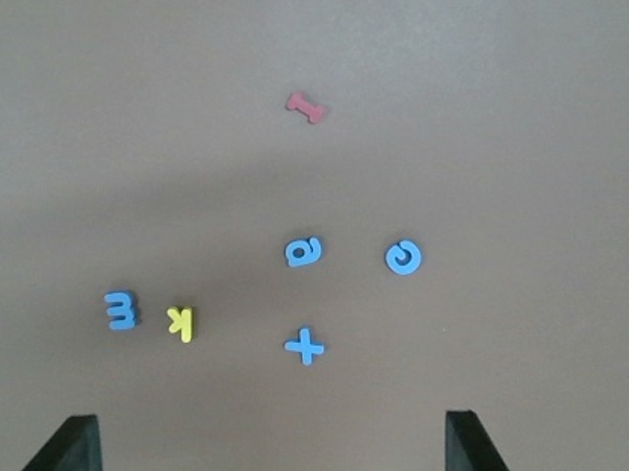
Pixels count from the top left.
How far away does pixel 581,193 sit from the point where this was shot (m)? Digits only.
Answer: 0.550
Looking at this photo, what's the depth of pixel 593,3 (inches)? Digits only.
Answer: 20.0
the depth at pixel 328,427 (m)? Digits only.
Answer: 0.606
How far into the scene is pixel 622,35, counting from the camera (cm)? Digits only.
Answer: 51.6
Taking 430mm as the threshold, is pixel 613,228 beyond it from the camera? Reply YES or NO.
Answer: YES
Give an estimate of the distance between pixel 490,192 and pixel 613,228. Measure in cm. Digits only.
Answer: 12.5
